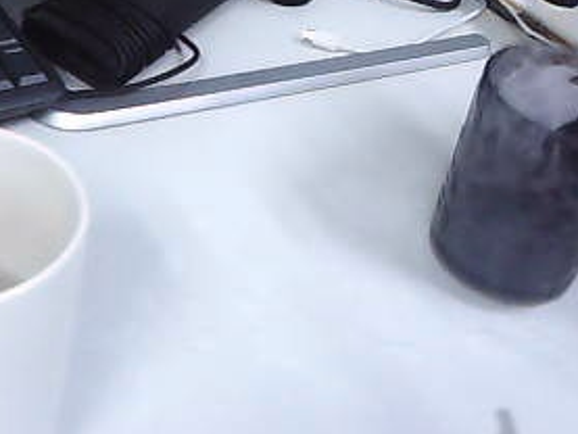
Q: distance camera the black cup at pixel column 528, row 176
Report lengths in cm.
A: It's roughly 40.6 cm from the lens.
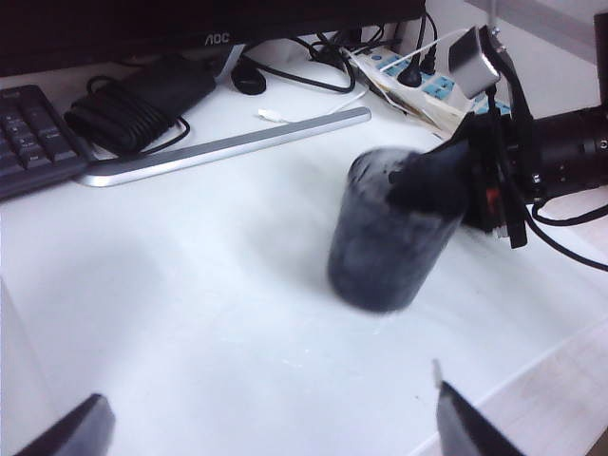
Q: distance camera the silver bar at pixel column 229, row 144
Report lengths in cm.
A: It's roughly 41.9 cm from the lens.
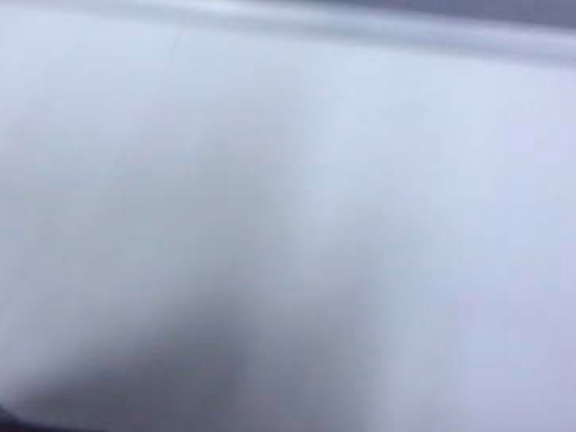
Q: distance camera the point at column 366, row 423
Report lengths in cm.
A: It's roughly 15.0 cm from the lens.
